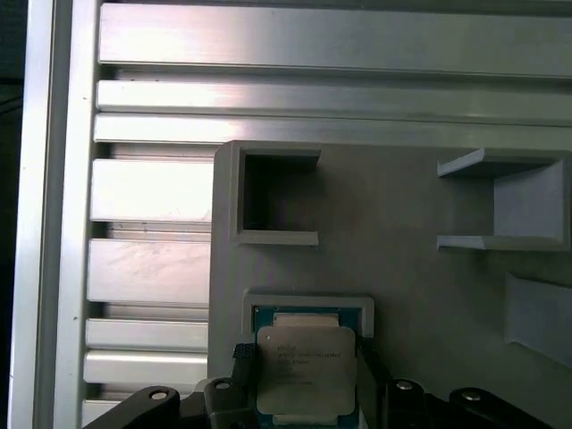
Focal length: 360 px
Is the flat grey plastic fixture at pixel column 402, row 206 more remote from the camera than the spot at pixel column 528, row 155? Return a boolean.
true
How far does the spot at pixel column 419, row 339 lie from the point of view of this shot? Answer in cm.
It's 16.7 cm away.
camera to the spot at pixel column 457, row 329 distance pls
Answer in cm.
I'd say 16.8 cm.
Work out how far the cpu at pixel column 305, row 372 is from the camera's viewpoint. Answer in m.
Its depth is about 0.150 m.
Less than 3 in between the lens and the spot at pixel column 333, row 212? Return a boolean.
false
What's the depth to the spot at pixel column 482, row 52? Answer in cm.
Around 17.8 cm.
